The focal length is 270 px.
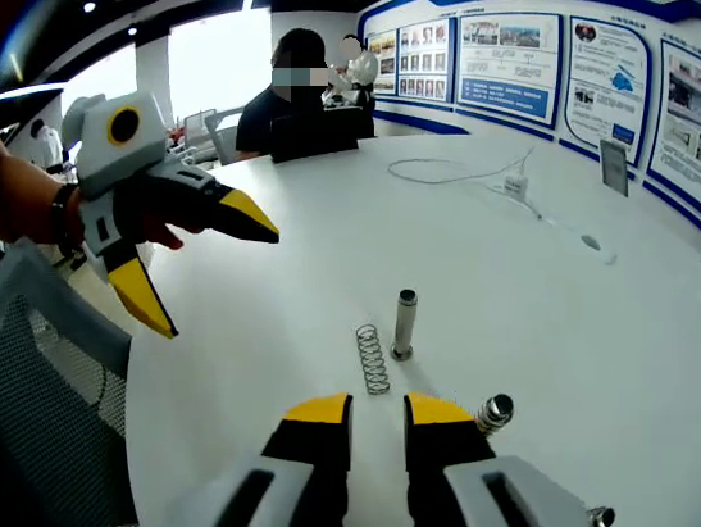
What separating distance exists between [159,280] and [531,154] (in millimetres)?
1079

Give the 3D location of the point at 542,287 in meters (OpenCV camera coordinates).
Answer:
(0.197, 0.025, 0.227)

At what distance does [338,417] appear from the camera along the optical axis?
0.288 feet

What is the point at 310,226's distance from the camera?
34.3cm

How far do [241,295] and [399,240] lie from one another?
182 mm

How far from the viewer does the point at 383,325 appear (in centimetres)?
20.8

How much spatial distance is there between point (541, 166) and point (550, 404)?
2.528 ft

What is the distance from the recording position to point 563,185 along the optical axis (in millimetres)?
500

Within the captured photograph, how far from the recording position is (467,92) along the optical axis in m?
2.173

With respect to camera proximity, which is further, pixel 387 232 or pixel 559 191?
pixel 559 191

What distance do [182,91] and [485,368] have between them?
480.6 centimetres

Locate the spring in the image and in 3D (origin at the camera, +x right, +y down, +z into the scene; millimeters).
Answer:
(372, 357), at (15, 67, 184)

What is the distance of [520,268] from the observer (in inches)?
9.98

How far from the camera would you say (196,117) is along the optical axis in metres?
2.565

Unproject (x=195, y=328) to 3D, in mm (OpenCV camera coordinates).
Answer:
(-142, 58, 211)

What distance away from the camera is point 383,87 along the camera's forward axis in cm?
347.9

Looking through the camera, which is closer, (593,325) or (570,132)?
(593,325)

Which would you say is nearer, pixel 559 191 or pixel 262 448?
pixel 262 448
